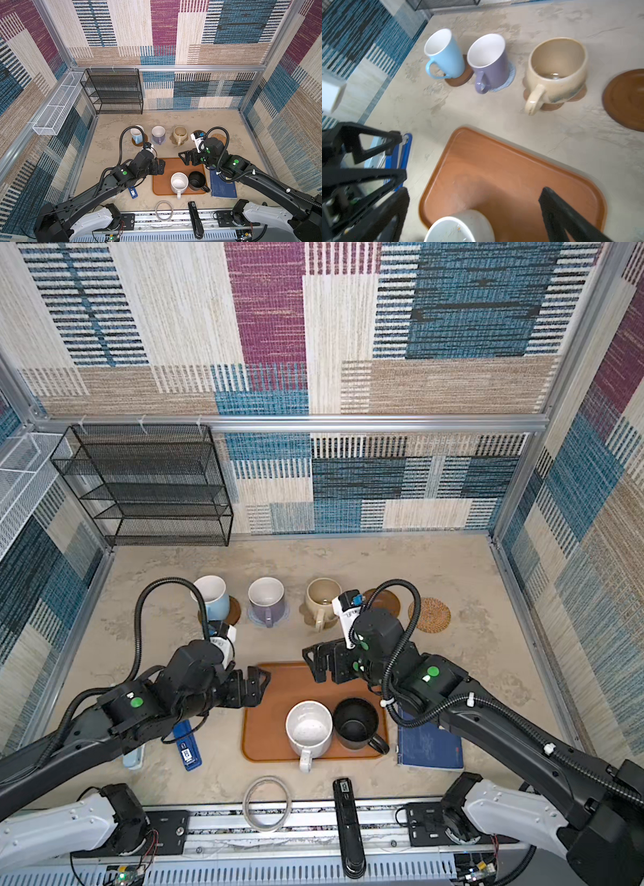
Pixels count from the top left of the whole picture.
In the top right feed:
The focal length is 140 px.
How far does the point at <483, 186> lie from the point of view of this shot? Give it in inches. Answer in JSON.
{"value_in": 11.3}
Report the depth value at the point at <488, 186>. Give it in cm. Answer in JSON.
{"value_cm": 28.3}
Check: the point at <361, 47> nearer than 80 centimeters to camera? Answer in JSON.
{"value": true}
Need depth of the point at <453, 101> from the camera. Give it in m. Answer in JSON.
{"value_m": 0.401}
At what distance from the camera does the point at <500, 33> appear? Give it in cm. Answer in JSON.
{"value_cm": 43.6}
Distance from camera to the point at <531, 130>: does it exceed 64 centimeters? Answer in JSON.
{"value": false}
